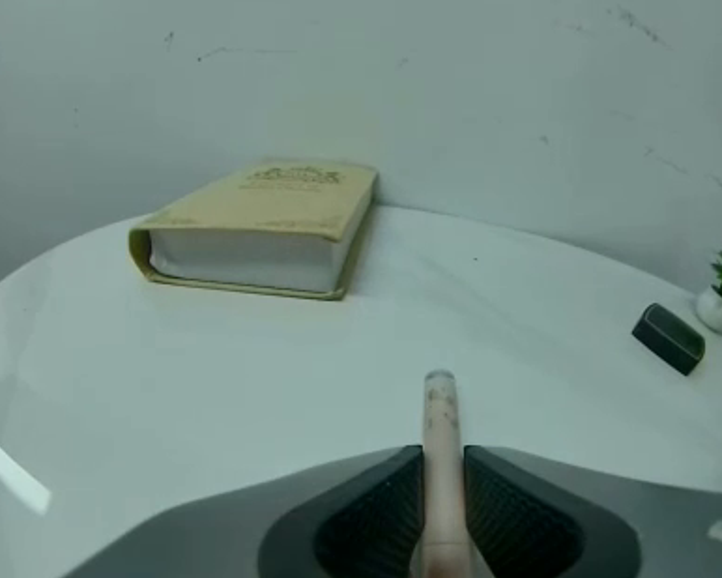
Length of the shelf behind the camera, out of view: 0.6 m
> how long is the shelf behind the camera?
0.6 m
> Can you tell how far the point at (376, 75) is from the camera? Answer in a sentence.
I'd estimate 0.293 m.
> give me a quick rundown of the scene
A gripper is holding a slim pinkish tube over a white table with a rounded edge. A thick tan book lies toward the back left, and a small dark box sits on the right next to a partly visible white pot with a green plant. Behind the table is a pale wall with some scuff marks.
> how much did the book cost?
Can't tell from the photo.
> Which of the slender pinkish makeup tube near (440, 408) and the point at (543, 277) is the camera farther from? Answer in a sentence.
The point at (543, 277), it's more distant.
